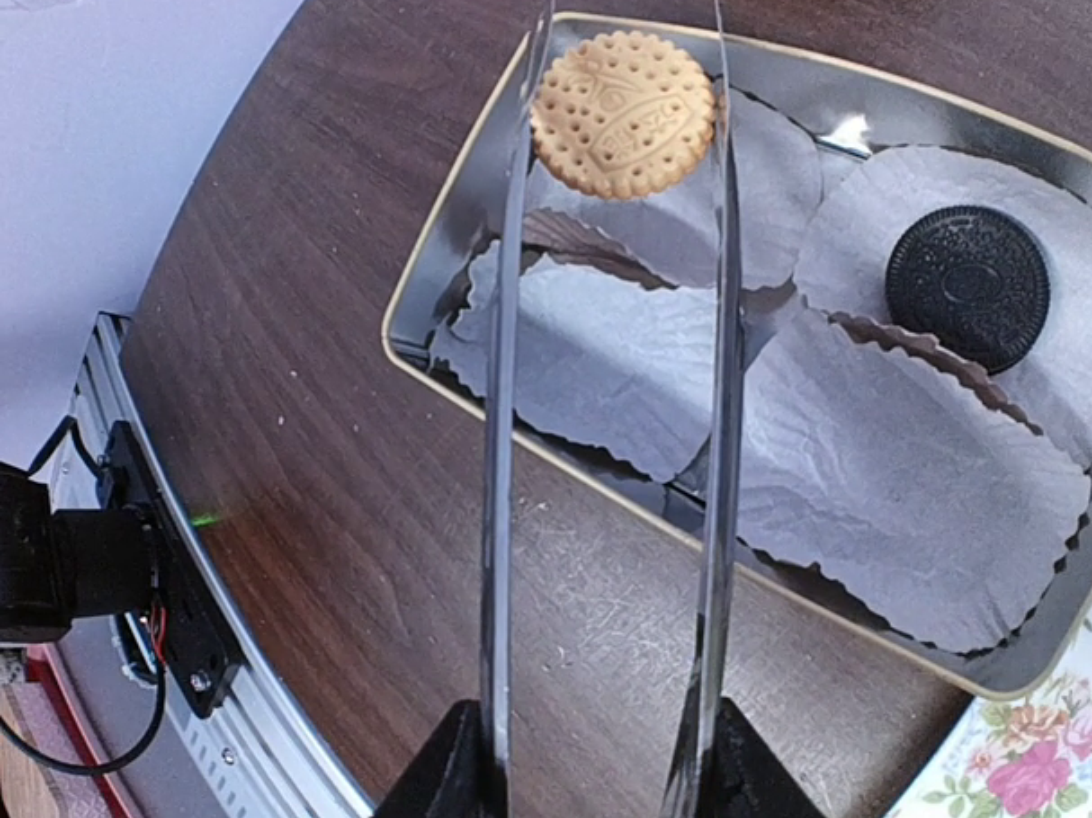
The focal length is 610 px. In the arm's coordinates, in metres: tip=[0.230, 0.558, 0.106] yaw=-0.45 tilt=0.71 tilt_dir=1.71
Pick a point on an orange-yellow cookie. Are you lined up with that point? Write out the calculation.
Orange-yellow cookie: pixel (625, 114)
Where the gripper would land if lowered vertically: (722, 625)
Error right in the image ≈ -0.003 m
Error up in the image ≈ 0.133 m
Image right, in the arm's axes = (cos(yaw), sin(yaw)) = (cos(-0.45), sin(-0.45)) = (0.900, -0.435)
Image up, in the arm's axes = (-sin(yaw), cos(yaw)) = (0.435, 0.900)
Move = error right * image right + error up * image up = -0.003 * (0.900, -0.435) + 0.133 * (0.435, 0.900) = (0.055, 0.121) m
Target = tip + move = (0.230, 0.558) + (0.055, 0.121) = (0.285, 0.679) m
Length of the move = sqrt(0.055^2 + 0.121^2) = 0.133 m
Lined up (within 0.02 m)? 0.133 >= 0.02, so no
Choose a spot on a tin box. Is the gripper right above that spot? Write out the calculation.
Tin box: pixel (418, 261)
Where the gripper would land if lowered vertically: (722, 625)
Error right in the image ≈ -0.069 m
Error up in the image ≈ 0.106 m
Image right, in the arm's axes = (cos(yaw), sin(yaw)) = (cos(-0.45), sin(-0.45)) = (0.900, -0.435)
Image up, in the arm's axes = (-sin(yaw), cos(yaw)) = (0.435, 0.900)
Move = error right * image right + error up * image up = -0.069 * (0.900, -0.435) + 0.106 * (0.435, 0.900) = (-0.016, 0.125) m
Target = tip + move = (0.230, 0.558) + (-0.016, 0.125) = (0.214, 0.683) m
Length of the move = sqrt((-0.016)^2 + 0.125^2) = 0.126 m
Lined up (within 0.02 m)? 0.126 >= 0.02, so no
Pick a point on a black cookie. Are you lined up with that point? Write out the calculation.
Black cookie: pixel (968, 283)
Where the gripper would land if lowered vertically: (722, 625)
Error right in the image ≈ 0.076 m
Error up in the image ≈ 0.089 m
Image right, in the arm's axes = (cos(yaw), sin(yaw)) = (cos(-0.45), sin(-0.45)) = (0.900, -0.435)
Image up, in the arm's axes = (-sin(yaw), cos(yaw)) = (0.435, 0.900)
Move = error right * image right + error up * image up = 0.076 * (0.900, -0.435) + 0.089 * (0.435, 0.900) = (0.107, 0.047) m
Target = tip + move = (0.230, 0.558) + (0.107, 0.047) = (0.337, 0.605) m
Length of the move = sqrt(0.107^2 + 0.047^2) = 0.117 m
Lined up (within 0.02 m)? 0.117 >= 0.02, so no
